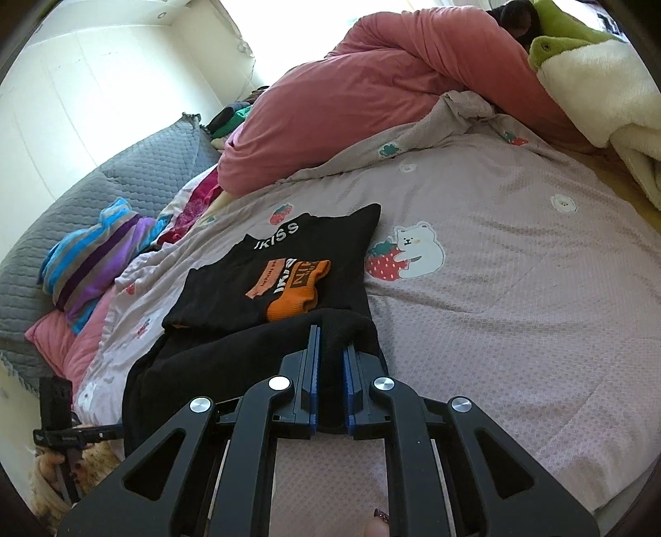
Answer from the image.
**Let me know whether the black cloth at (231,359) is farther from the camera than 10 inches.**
No.

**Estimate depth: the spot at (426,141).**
The spot at (426,141) sits about 16.6 inches away.

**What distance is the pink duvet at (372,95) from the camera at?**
It's roughly 16.9 inches from the lens.

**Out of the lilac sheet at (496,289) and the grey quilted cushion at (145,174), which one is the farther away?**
My answer is the grey quilted cushion.

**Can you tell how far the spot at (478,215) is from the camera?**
10.0 inches or so.

